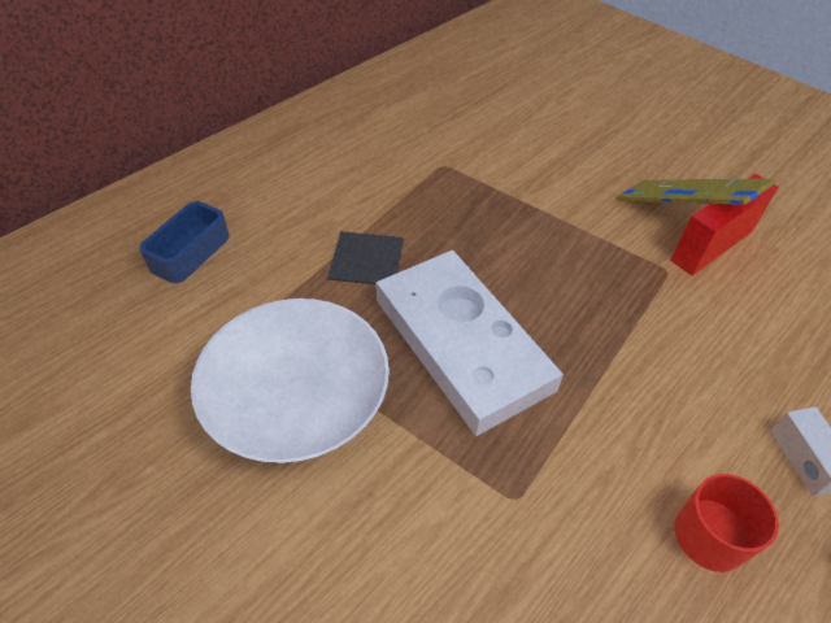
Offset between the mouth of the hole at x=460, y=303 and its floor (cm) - 1.9 cm
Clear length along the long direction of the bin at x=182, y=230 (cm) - 8.4 cm
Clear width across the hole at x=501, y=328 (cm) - 2.2 cm
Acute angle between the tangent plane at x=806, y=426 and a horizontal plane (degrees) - 1°
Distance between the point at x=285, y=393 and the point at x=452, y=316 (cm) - 18.7 cm
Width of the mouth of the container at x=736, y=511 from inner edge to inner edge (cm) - 5.7 cm
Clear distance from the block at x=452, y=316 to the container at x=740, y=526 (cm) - 14.6 cm
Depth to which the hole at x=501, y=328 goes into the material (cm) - 1.0 cm
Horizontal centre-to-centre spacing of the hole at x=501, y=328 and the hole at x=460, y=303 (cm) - 5.0 cm
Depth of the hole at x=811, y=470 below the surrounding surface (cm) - 0.9 cm
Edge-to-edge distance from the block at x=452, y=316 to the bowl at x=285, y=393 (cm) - 3.5 cm
